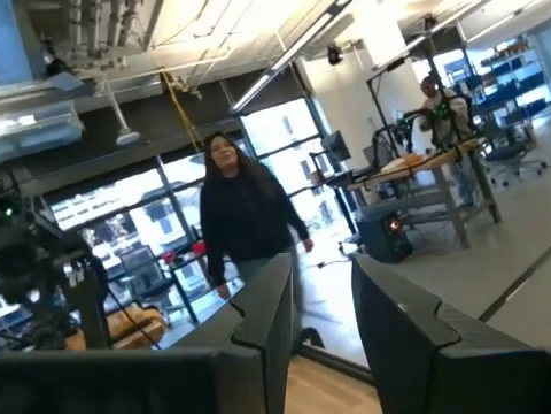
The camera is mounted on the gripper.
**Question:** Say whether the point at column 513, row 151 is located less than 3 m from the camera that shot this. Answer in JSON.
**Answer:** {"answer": false}

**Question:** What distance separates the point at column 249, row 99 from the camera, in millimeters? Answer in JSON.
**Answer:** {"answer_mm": 5331}

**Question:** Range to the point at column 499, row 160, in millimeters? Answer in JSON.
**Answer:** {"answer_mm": 5066}

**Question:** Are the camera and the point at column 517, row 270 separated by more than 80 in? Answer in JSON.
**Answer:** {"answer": true}

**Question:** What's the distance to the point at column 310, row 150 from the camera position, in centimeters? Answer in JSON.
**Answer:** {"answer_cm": 536.7}

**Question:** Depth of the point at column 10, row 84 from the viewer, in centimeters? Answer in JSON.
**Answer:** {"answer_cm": 326.6}

